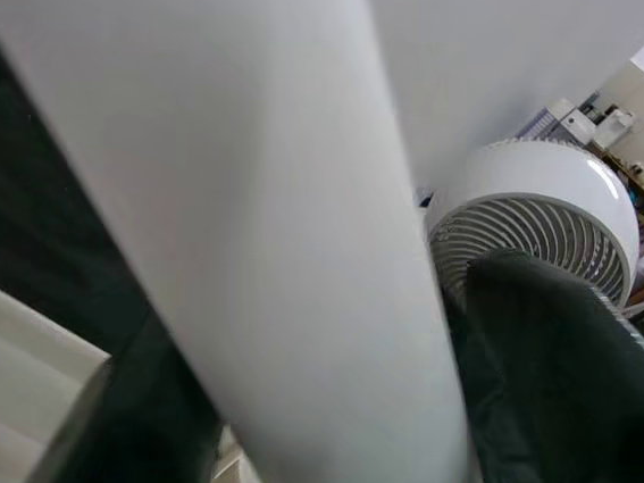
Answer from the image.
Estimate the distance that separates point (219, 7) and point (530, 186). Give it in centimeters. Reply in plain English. ~57.2 centimetres
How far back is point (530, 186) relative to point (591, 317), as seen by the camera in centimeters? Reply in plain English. Looks like 49.4 centimetres.
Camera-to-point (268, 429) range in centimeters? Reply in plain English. Roughly 6.1 centimetres from the viewpoint.
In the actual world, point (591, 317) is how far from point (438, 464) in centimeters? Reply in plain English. Approximately 2.9 centimetres.
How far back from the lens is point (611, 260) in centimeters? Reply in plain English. That's 53.1 centimetres.
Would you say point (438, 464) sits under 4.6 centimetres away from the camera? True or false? false
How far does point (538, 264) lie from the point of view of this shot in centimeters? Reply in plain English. The depth is 7.8 centimetres.
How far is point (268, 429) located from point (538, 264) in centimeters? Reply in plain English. The distance is about 5.2 centimetres.
